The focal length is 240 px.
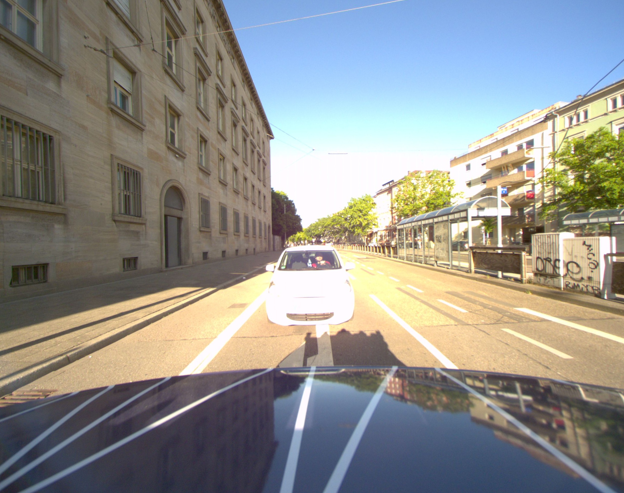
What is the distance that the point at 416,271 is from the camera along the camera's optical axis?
40.1ft

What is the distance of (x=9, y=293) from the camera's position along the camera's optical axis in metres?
6.07

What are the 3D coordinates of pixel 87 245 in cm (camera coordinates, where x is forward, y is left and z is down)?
(794, 734, -3)

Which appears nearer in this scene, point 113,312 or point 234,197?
point 113,312

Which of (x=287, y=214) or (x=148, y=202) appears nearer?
(x=148, y=202)

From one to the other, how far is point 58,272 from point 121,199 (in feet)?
11.0

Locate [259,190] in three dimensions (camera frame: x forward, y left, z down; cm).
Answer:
(3276, 708, -755)

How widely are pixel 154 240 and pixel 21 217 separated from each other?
5.06 meters

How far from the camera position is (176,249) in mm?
13395

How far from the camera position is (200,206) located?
15.6 metres

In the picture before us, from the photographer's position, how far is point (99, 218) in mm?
8381

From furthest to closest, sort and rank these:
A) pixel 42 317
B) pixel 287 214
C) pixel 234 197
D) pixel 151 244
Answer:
pixel 287 214, pixel 234 197, pixel 151 244, pixel 42 317

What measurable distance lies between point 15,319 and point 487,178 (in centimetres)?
4668

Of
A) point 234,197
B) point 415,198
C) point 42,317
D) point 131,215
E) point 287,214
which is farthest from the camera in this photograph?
point 287,214

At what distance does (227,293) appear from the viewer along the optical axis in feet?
28.0

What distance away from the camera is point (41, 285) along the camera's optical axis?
6714mm

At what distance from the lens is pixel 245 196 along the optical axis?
25675 mm

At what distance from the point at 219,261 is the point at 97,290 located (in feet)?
34.8

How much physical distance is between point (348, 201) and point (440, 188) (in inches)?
1269

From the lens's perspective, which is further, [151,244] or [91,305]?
[151,244]

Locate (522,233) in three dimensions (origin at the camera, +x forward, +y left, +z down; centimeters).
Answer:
(3163, -2777, -177)

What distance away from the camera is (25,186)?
6.45 meters

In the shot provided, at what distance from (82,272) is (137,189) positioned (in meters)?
4.01
